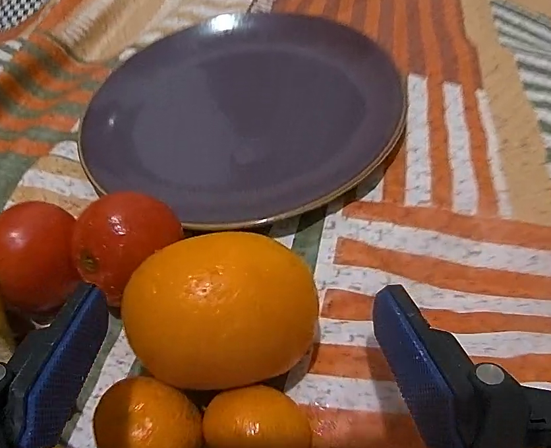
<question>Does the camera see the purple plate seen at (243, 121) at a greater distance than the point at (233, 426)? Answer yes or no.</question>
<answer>Yes</answer>
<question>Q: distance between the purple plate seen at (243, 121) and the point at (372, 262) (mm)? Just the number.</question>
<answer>114</answer>
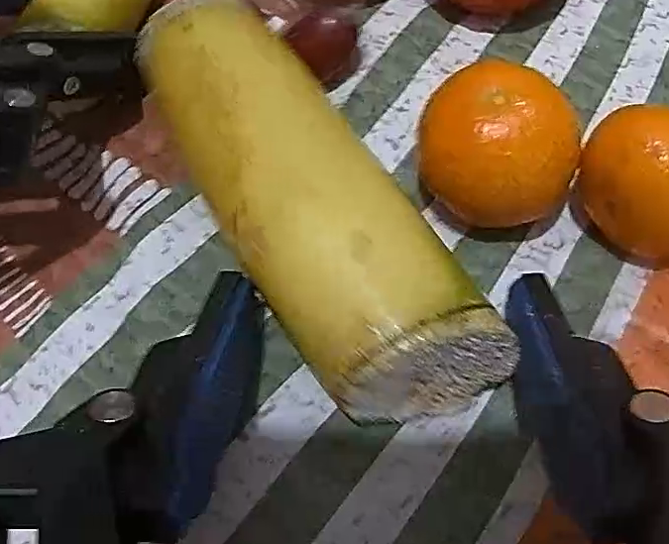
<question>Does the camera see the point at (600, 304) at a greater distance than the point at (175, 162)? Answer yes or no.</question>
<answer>No</answer>
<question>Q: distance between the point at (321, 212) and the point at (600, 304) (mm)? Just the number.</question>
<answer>64</answer>
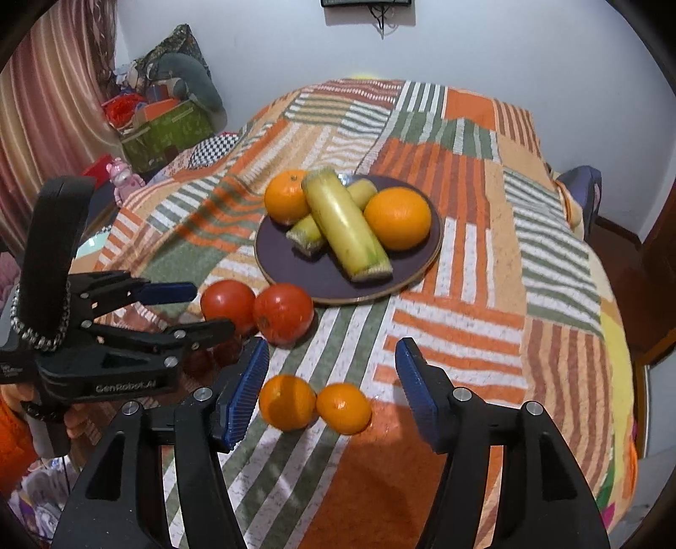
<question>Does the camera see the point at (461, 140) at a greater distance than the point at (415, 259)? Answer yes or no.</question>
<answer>Yes</answer>
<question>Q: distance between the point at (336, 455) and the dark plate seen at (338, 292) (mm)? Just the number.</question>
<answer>128</answer>
